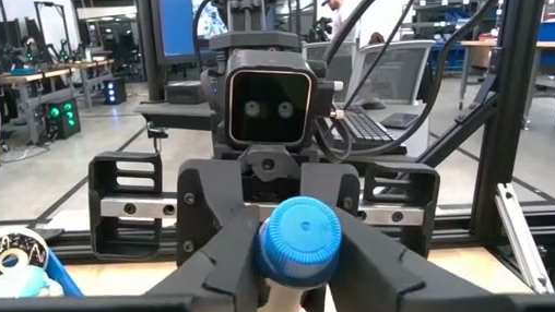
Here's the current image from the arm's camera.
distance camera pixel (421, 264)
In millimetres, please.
69 millimetres.
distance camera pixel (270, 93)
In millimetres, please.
196 millimetres.
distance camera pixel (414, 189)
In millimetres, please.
207 millimetres.
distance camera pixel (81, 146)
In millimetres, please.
3778 millimetres.
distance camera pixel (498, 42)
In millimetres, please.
477 millimetres.
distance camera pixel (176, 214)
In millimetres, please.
189 millimetres.
